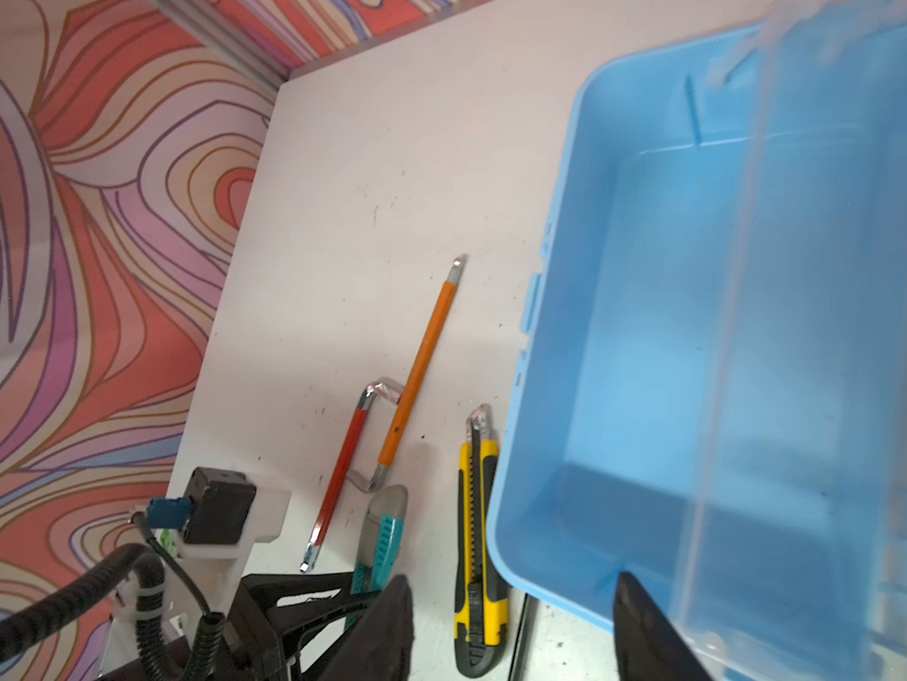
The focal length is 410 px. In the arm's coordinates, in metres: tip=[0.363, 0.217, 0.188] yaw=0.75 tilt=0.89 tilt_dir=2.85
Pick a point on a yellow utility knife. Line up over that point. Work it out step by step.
Yellow utility knife: at (481, 588)
Going straight down, the gripper lands at: (657, 529)
Gap right in the picture ≈ -0.113 m
Gap up in the picture ≈ -0.038 m
Picture right, in the arm's axes = (cos(yaw), sin(yaw)) = (cos(0.75), sin(0.75)) = (0.732, 0.682)
Picture up, in the arm's axes = (-sin(yaw), cos(yaw)) = (-0.682, 0.732)
Move = gap right × picture right + gap up × picture up = -0.113 × (0.732, 0.682) + (-0.038) × (-0.682, 0.732) = (-0.057, -0.105) m
New position = tip + move = (0.363, 0.217) + (-0.057, -0.105) = (0.306, 0.112) m
Distance to move = √((-0.057)² + (-0.105)²) = 0.119 m
Lined up to begin with (within 0.02 m)? 0.119 ≥ 0.02, so no
